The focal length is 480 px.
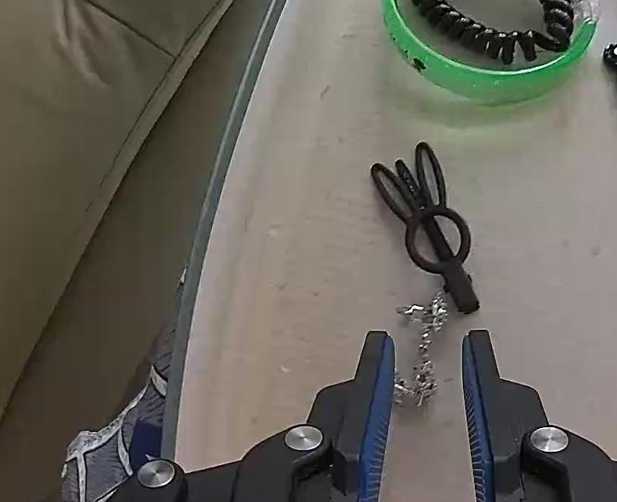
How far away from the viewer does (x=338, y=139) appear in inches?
6.36

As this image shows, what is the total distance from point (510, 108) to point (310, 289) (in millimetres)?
89

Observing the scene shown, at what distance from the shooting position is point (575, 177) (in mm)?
136

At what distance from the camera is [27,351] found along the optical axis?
444mm

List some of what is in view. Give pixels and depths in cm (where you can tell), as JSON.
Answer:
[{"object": "black hair clip", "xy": [425, 219], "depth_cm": 14.5}, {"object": "beige sofa", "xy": [56, 62], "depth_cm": 33.8}, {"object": "shallow grey-rimmed tray", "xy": [284, 15], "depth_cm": 14.7}, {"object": "small silver chain", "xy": [425, 353]}, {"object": "green bangle", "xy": [480, 78]}, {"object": "black spiral hair tie", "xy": [488, 7]}]

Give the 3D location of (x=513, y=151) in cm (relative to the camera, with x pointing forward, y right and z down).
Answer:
(14.3, 6.5, -3.2)

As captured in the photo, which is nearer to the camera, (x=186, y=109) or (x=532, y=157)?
(x=532, y=157)

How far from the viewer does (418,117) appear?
0.154 metres

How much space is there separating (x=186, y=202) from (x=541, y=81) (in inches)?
18.64

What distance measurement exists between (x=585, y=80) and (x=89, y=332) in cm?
52.5

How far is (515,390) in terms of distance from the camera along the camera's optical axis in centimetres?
9.0

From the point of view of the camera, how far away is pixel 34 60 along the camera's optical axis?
0.340 metres

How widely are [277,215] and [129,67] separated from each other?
0.905 feet

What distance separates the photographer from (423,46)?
13.8 centimetres

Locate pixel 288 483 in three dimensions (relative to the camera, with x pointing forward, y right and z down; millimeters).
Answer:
(73, -5, 38)

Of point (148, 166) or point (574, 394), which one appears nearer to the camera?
point (574, 394)

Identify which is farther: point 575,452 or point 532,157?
point 532,157

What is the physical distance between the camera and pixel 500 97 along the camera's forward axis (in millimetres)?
142
